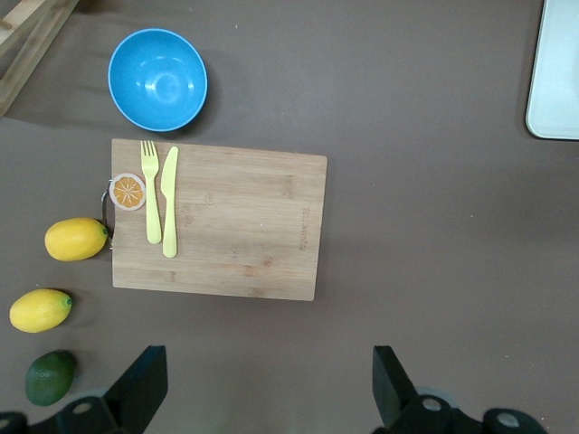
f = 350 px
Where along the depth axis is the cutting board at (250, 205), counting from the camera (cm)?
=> 55.1 centimeters
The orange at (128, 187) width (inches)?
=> 2.2 inches
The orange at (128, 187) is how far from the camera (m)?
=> 0.537 meters
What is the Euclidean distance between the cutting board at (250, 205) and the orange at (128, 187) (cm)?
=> 18.9 centimeters
